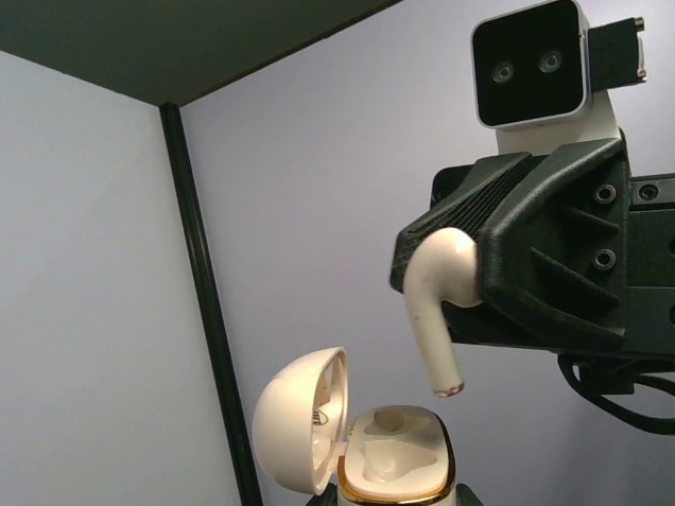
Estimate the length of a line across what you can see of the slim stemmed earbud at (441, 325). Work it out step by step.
Physical size ≈ 3.2 cm
Edges: (438, 231), (445, 397)
Size in the image = sqrt((445 - 438)^2 + (397 - 231)^2) = 166 px
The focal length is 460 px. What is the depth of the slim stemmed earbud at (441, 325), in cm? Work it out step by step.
Depth = focal length * physical size / size in the image = 460 * 3.2 / 166 = 8.9 cm
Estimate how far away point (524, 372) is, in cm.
70.9
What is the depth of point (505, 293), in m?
0.09
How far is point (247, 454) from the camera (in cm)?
89.0
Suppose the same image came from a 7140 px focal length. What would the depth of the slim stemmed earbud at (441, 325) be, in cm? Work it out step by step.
Depth = focal length * physical size / size in the image = 7140 * 3.2 / 166 = 137.6 cm
